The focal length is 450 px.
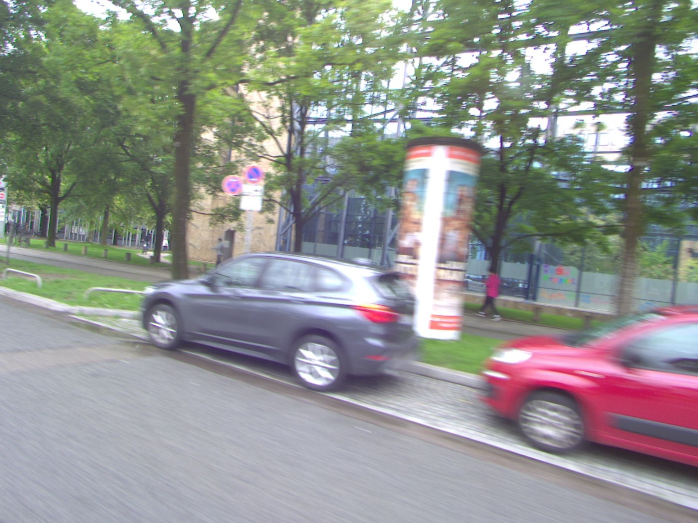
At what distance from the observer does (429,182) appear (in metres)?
8.71

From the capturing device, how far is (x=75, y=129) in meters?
19.7

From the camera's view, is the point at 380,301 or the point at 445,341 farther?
the point at 445,341

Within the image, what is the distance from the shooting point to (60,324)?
722 centimetres

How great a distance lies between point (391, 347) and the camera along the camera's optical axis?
5308 millimetres

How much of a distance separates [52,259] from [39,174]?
841 cm

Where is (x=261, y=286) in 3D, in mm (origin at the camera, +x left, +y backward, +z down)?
(1144, -5756, 316)

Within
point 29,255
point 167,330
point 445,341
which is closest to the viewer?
point 167,330

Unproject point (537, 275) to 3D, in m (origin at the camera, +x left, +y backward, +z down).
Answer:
(-9.93, -24.55, 0.72)

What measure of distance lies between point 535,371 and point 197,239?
3312 centimetres

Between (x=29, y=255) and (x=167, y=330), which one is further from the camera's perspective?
(x=29, y=255)

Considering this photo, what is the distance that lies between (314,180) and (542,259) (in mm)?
12760

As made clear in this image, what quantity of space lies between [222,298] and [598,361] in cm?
442

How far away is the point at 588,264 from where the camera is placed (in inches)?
1146

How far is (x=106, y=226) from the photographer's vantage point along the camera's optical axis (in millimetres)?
35930

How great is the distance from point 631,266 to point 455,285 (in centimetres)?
281

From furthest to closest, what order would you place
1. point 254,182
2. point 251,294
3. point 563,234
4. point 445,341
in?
point 563,234
point 254,182
point 445,341
point 251,294

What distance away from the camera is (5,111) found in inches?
573

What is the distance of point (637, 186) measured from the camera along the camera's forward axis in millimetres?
7625

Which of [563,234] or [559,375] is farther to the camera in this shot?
[563,234]

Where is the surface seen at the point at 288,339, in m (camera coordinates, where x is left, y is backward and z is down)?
(0.76, -5.59, 0.95)

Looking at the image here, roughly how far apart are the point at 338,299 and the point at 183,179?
6.90 metres

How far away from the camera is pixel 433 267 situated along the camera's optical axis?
8705 millimetres
